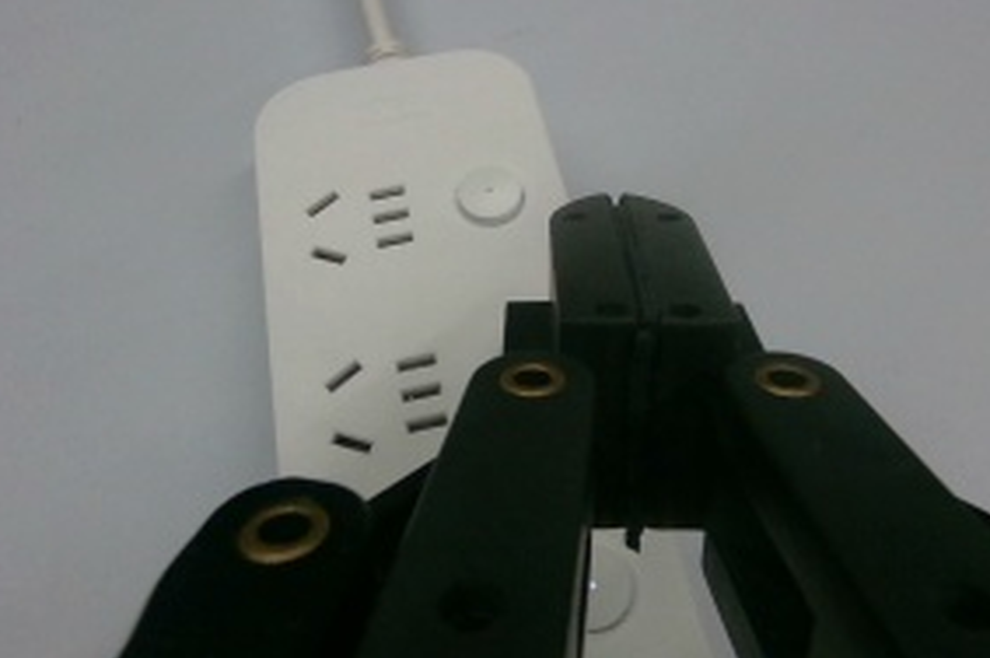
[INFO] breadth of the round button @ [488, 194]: 1.4 centimeters
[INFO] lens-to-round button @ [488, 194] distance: 16.6 centimeters
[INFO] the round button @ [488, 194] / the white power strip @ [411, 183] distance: 1.8 centimeters
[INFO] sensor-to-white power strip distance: 16.9 centimeters
